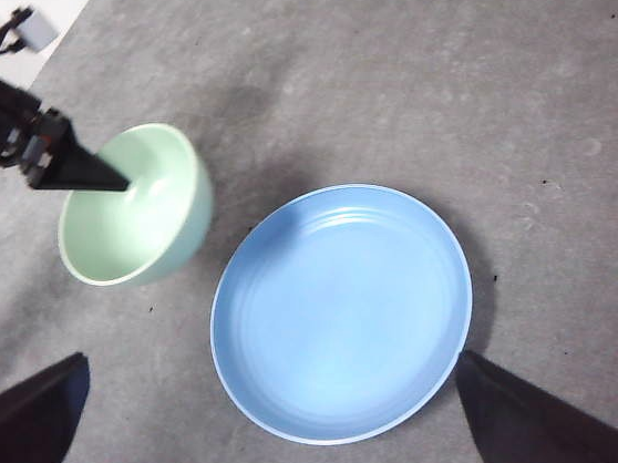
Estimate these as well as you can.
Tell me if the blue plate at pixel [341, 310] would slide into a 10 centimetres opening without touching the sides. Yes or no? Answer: no
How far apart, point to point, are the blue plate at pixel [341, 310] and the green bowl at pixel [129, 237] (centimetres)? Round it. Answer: 19
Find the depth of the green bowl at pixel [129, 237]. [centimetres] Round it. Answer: 42
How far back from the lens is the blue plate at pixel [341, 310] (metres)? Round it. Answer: 0.38
